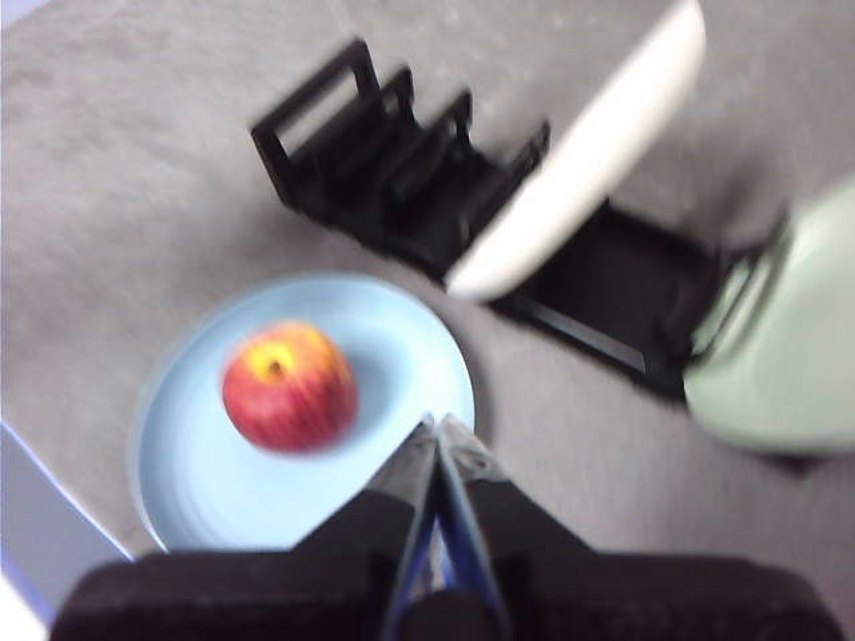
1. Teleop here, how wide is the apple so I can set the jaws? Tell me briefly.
Somewhere near 2.7 in.
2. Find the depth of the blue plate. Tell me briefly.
13.9 in, roughly.
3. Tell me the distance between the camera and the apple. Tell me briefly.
12.4 in from the camera.
